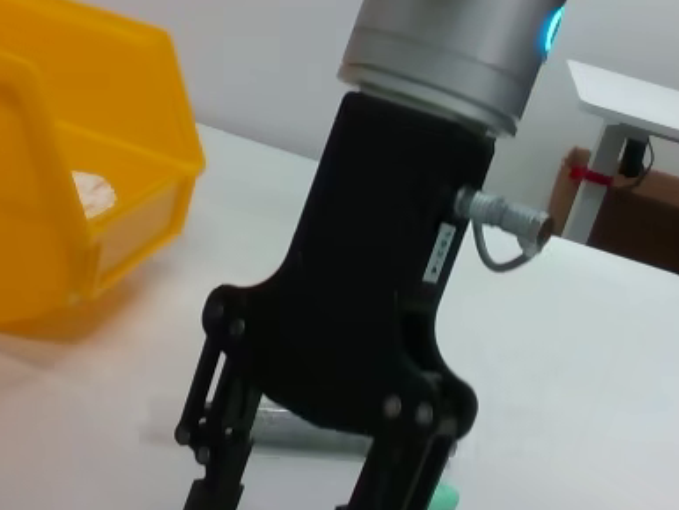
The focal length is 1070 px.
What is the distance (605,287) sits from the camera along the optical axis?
719 millimetres

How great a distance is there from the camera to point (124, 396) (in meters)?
0.427

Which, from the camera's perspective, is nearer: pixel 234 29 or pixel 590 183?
pixel 234 29

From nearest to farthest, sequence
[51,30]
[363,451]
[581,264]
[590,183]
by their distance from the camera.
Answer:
1. [363,451]
2. [51,30]
3. [581,264]
4. [590,183]

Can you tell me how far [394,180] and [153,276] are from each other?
0.287 m

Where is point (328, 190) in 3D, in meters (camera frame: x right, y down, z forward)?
(-0.003, -0.017, 0.285)

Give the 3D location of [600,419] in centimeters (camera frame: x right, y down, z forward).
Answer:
(12.6, 8.0, 52.8)

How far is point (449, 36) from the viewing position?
0.270 meters

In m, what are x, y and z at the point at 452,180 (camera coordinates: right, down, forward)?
(0.029, -0.019, 0.275)

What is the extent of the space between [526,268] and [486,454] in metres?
0.265

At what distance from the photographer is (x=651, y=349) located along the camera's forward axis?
0.637 metres

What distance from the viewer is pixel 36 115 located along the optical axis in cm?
39.7

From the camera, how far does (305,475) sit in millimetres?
410

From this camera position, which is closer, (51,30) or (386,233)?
(386,233)

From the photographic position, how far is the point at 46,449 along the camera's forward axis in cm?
38.0

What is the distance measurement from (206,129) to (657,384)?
1.301ft

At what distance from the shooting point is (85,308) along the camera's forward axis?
48.8 centimetres

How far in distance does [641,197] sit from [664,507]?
2085 mm

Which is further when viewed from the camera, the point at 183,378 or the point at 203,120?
the point at 203,120

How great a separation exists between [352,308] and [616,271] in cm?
51.3

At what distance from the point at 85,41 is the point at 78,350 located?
0.160 meters

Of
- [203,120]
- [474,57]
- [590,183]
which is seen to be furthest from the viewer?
[590,183]

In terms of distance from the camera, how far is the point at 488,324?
0.601 metres
